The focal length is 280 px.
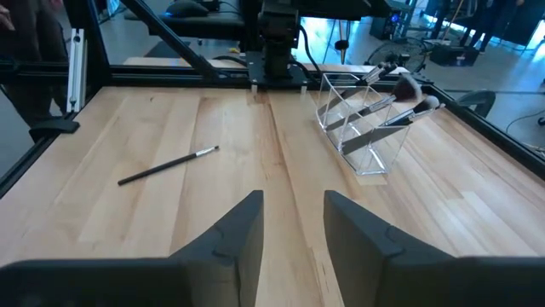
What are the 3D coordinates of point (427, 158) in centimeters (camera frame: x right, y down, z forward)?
(24.7, 0.5, 42.9)

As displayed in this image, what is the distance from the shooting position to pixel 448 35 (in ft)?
12.97

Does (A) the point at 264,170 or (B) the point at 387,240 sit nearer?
(B) the point at 387,240

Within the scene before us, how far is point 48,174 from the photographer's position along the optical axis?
1.114ft

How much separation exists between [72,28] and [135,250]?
0.43m

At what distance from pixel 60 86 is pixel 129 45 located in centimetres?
285.9

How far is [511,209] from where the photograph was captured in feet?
1.16

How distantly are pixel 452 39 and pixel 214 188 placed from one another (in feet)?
15.64

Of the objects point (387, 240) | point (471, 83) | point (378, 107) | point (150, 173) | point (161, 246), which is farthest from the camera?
point (471, 83)

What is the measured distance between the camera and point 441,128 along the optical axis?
51.1cm

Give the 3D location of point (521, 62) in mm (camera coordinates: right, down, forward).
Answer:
(3582, -1315, 3886)

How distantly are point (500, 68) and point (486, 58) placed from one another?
0.41m

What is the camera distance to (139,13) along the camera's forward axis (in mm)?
493

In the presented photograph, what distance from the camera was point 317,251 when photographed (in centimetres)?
28.1

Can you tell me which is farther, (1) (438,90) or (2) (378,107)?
(1) (438,90)

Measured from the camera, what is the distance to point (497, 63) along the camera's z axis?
377.8 centimetres

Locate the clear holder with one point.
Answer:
[362,127]

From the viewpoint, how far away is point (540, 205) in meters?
0.36
